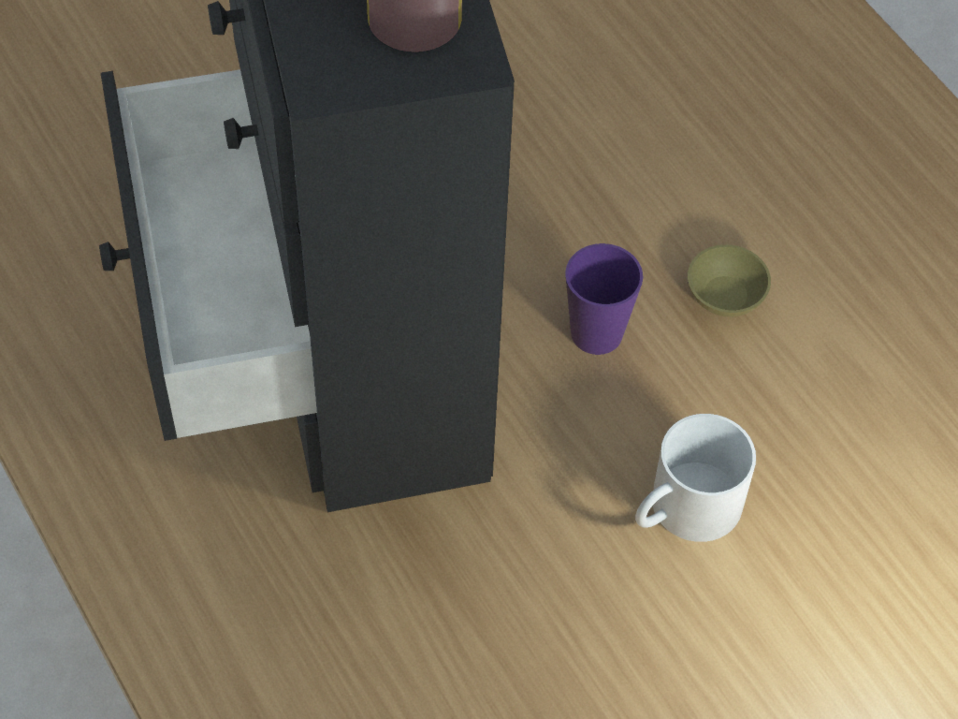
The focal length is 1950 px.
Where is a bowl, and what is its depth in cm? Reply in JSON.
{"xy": [729, 280], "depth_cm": 207.5}
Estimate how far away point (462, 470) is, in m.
1.907
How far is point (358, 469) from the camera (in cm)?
186.0
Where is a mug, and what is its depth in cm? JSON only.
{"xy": [701, 467], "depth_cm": 194.8}
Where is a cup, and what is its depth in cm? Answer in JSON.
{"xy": [602, 285], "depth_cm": 201.7}
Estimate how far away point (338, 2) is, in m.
1.485
